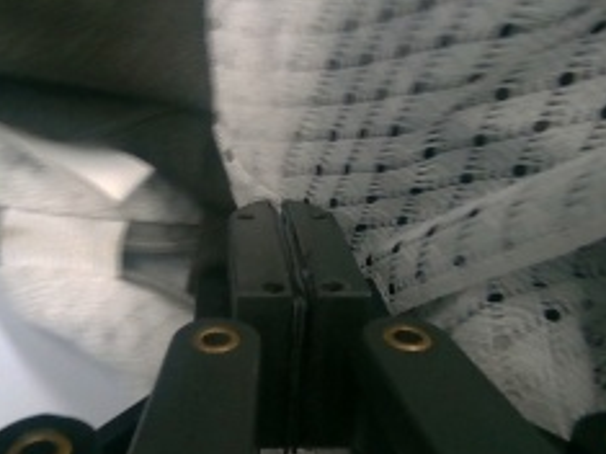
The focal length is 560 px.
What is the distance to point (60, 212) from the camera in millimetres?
110

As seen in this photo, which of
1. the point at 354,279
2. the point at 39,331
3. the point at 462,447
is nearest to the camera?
the point at 462,447

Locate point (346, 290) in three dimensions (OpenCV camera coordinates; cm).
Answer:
(0.6, 0.9, 8.2)

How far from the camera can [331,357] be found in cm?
8.1

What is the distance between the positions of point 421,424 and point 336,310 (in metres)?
0.024

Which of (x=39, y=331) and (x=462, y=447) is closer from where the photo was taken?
(x=462, y=447)

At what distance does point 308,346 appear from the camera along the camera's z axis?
8.2 cm

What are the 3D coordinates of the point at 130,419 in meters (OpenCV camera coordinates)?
(-0.021, 0.023, 0.065)

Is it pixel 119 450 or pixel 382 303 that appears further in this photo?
pixel 382 303

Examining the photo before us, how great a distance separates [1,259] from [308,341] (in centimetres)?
6.3

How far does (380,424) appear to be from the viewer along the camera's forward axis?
0.068 metres

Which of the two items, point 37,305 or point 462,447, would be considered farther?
point 37,305

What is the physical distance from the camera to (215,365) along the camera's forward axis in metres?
0.066

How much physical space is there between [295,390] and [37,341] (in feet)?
0.202

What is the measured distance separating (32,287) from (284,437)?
5.5 centimetres

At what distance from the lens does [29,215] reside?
0.108 metres

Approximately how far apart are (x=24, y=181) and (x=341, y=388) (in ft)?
0.254

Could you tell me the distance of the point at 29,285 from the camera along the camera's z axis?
101 millimetres

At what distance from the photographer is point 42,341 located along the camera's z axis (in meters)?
0.107

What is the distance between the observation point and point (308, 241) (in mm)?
95

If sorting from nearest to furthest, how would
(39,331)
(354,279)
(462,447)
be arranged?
(462,447) < (354,279) < (39,331)

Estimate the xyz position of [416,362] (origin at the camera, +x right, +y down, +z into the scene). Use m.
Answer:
(0.013, 0.016, 0.068)

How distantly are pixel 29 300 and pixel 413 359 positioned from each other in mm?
75
